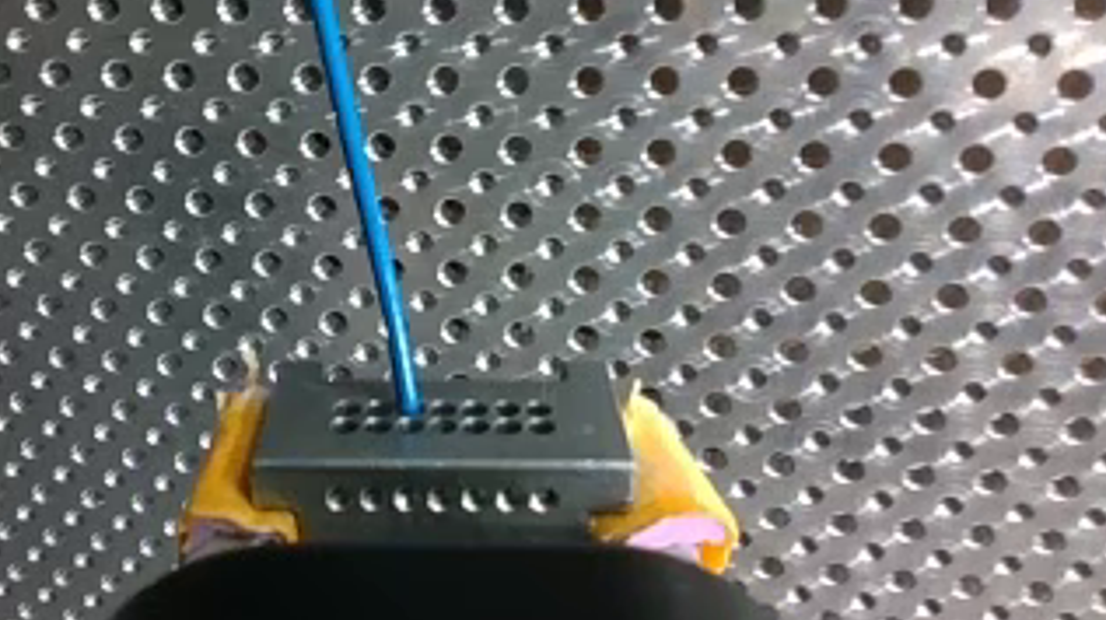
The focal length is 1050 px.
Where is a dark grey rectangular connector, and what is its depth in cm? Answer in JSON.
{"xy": [491, 471], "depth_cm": 11.0}
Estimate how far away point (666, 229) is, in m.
0.30
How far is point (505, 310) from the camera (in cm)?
32.4
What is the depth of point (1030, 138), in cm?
27.2
